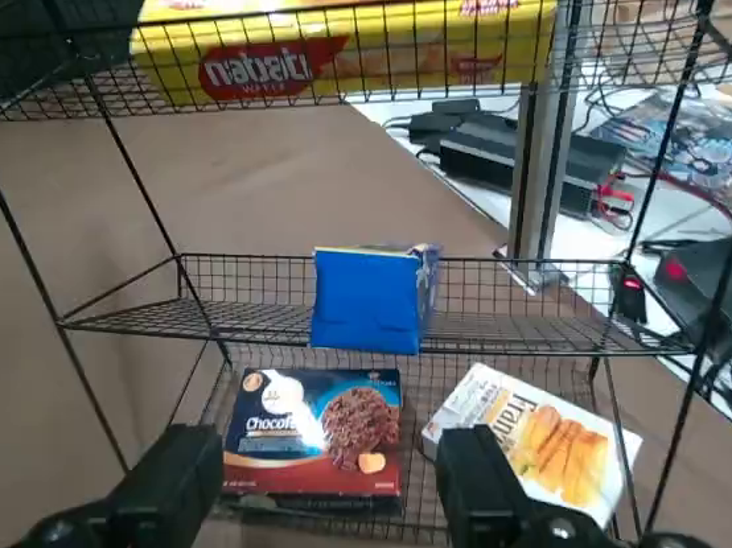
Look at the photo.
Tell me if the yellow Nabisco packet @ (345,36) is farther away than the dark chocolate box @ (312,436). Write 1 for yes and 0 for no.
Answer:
0
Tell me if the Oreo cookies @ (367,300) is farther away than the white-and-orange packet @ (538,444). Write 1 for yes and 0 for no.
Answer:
0
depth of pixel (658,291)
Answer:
59.4 cm
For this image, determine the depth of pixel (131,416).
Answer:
55.8 cm
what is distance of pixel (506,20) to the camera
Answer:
21.1 cm
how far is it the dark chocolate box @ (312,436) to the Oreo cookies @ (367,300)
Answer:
22.8 cm
